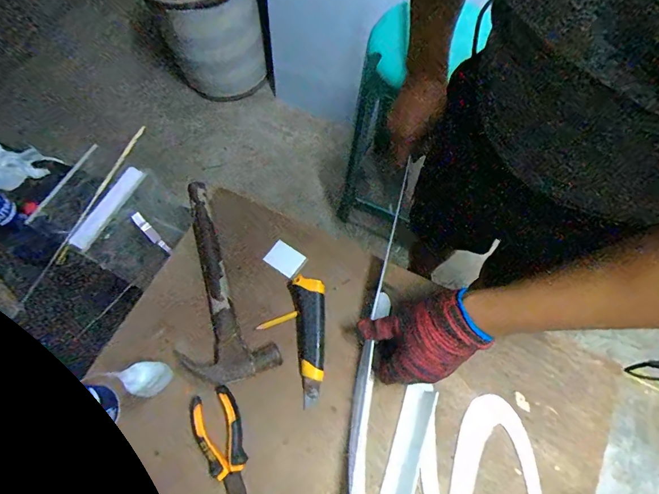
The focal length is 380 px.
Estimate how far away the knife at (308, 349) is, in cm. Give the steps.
Edges: (297, 274), (315, 402)
Actual size across the line of sight ≈ 16.5 cm
Size in pixels = √((315 - 297)² + (402 - 274)²) = 129 px
Depth = focal length · actual size / size in pixels = 380 · 16.5 / 129 = 48.6 cm
